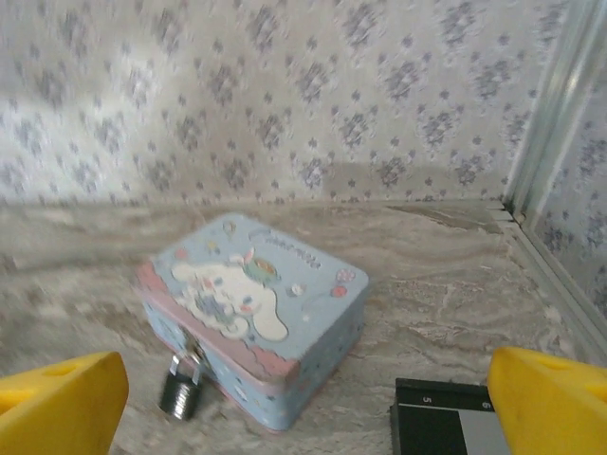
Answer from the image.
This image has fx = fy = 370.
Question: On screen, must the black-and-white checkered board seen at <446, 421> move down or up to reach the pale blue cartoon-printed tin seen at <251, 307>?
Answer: up

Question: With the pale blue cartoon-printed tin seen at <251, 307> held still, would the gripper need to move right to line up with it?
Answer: no

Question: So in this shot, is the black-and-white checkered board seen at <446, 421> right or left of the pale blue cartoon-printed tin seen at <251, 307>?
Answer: right

